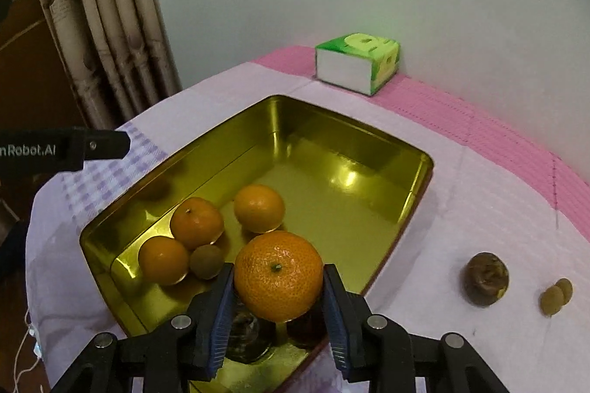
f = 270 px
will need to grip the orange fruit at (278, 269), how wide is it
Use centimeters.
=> 3.5 centimetres
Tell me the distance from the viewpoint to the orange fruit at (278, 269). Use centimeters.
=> 9.7 centimetres
